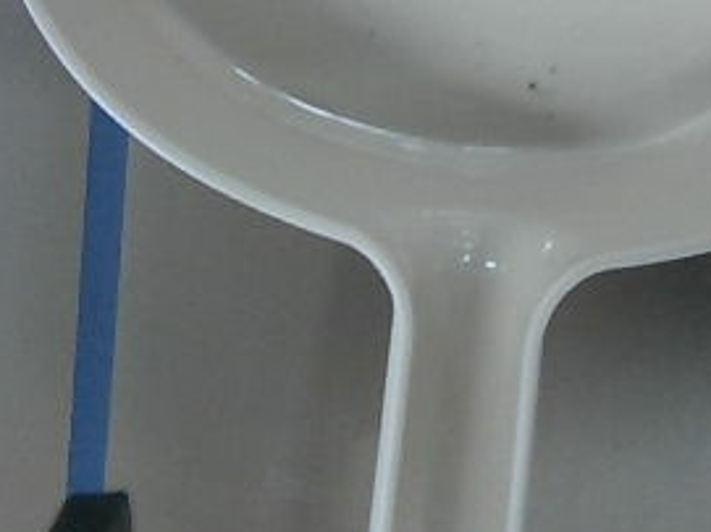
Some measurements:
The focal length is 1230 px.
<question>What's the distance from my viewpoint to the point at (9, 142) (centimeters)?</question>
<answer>approximately 30.4 cm</answer>
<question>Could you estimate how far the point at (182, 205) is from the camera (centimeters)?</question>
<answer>approximately 30.6 cm</answer>
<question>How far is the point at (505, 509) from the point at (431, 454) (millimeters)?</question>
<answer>approximately 19 mm</answer>
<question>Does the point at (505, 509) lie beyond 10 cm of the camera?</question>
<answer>yep</answer>
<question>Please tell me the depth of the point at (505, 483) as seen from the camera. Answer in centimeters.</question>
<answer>approximately 25.2 cm</answer>
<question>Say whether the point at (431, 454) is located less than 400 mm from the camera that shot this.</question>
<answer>yep</answer>
